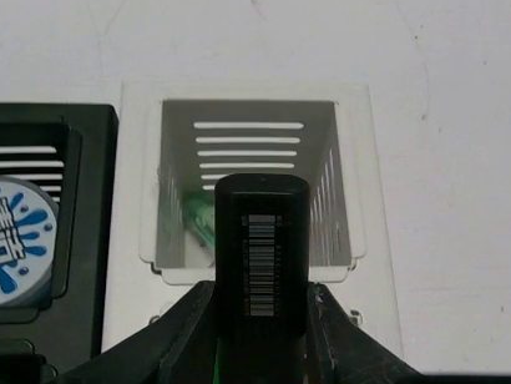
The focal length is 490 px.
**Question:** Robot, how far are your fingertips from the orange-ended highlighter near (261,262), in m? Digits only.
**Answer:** 0.02

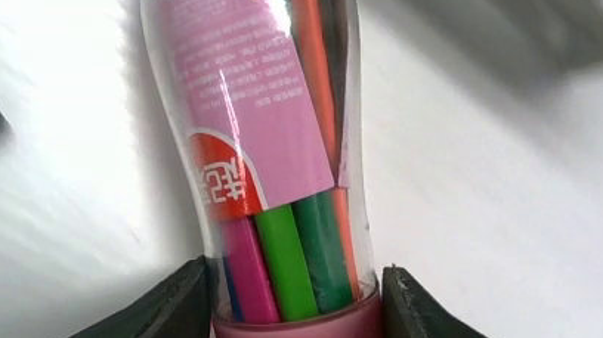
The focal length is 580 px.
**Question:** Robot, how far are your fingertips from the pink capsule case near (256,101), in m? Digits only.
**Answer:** 0.05

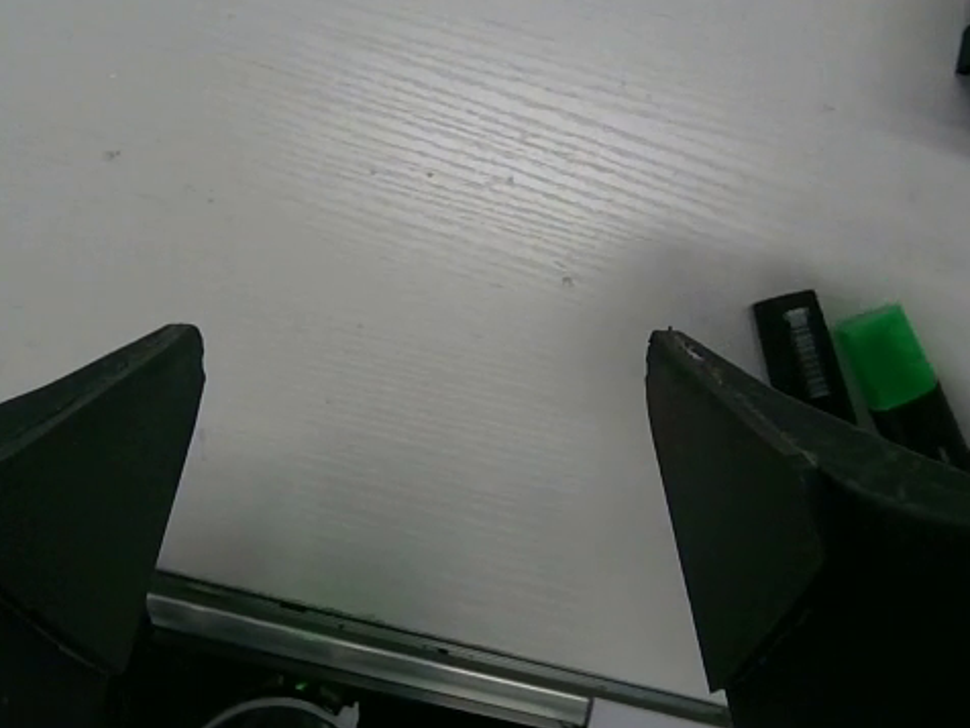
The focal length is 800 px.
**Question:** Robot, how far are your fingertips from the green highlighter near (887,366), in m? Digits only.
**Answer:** 0.21

